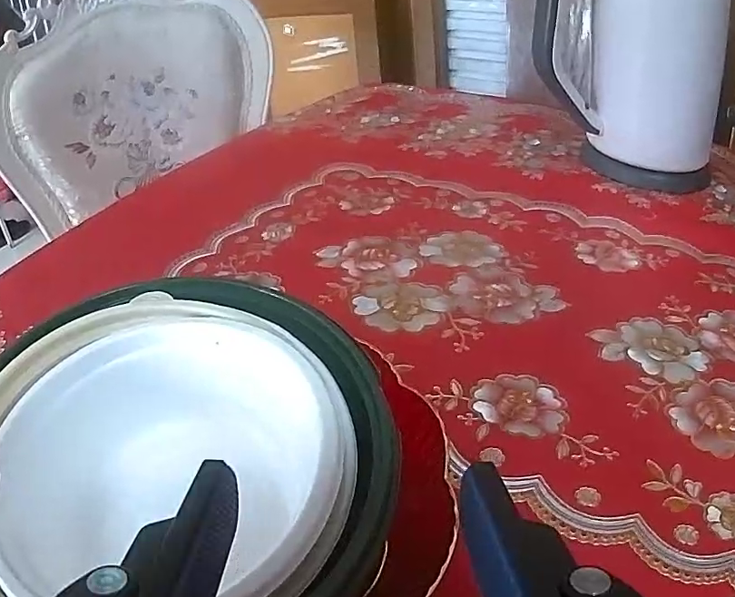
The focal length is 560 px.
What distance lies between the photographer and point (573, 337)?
1.019 feet

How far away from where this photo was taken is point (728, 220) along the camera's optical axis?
416 mm

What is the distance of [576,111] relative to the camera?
1.527 ft

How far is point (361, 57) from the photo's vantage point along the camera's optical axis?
1.13 meters

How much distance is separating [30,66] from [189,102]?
26.7cm

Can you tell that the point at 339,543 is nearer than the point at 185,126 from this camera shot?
Yes

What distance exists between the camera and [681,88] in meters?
0.41

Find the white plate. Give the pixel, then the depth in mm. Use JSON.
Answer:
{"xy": [138, 441], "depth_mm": 193}

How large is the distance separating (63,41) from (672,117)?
0.81 metres

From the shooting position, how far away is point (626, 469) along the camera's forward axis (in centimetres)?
23.4

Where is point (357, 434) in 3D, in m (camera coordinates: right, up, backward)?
(-0.003, -0.044, -0.177)

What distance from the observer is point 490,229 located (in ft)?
1.37

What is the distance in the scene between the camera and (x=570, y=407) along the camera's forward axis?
26.9 cm

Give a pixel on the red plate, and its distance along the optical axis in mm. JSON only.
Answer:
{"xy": [419, 486], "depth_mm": 186}

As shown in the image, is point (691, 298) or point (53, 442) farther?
point (691, 298)

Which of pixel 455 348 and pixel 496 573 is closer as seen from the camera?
pixel 496 573

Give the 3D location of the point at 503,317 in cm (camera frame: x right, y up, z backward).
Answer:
(8.2, -1.1, -33.1)

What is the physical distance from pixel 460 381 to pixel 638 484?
0.11m

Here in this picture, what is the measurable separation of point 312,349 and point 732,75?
1023mm
